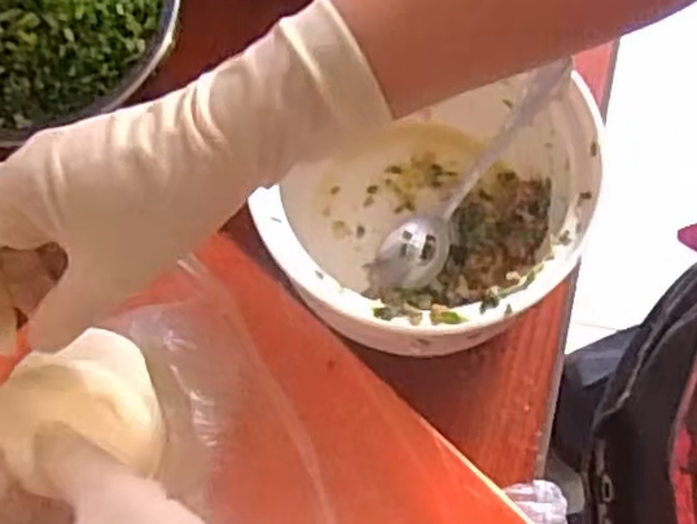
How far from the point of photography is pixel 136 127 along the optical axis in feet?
1.01

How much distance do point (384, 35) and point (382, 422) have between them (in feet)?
0.76

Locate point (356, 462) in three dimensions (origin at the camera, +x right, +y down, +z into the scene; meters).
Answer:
(0.005, 0.108, 0.463)

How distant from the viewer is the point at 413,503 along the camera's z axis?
45.4cm

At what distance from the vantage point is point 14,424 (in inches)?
13.56

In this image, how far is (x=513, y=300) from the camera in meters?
0.39

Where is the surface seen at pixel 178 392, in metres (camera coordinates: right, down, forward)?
(-0.085, 0.065, 0.425)

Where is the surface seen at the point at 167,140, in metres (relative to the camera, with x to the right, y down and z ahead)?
(-0.064, -0.043, 0.303)

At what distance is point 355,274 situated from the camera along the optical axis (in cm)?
50.4

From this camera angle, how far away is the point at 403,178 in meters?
0.52

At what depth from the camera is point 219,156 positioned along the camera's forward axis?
0.30m

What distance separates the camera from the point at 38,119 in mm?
486

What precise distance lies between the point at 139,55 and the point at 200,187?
0.20 meters

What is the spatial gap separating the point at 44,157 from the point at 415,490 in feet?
0.85

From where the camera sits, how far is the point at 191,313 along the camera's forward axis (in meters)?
0.44

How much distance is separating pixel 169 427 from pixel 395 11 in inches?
9.21
